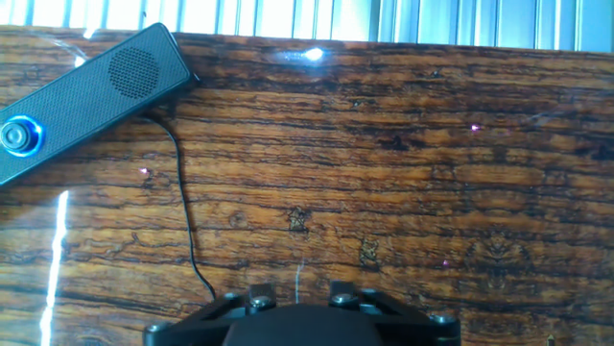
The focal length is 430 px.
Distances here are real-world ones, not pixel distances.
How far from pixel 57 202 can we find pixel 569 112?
0.516 metres

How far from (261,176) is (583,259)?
322 mm

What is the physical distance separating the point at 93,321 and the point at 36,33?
0.983 feet

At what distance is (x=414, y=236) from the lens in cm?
42.4

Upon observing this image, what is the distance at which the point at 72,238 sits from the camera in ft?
1.425

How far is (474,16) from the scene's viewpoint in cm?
44.1

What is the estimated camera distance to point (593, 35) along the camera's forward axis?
43.5 cm

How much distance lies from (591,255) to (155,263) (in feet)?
1.389

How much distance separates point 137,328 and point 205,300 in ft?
0.234

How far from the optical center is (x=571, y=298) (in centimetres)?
41.6

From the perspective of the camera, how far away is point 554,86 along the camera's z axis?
1.411 ft

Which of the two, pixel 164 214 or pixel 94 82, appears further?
pixel 164 214

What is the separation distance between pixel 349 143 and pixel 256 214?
117mm

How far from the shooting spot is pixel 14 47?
0.450 metres

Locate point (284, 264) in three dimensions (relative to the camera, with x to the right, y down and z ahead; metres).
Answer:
(-0.025, 0.094, 0.426)

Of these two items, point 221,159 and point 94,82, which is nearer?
point 94,82

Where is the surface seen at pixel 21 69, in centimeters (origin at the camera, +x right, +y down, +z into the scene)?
(-29.8, -10.2, 44.9)

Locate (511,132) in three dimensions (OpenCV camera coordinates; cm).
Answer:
(19.9, -3.6, 42.8)

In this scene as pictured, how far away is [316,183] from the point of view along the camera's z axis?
43.1cm

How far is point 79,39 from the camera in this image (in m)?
0.449

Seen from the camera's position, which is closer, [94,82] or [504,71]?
[94,82]
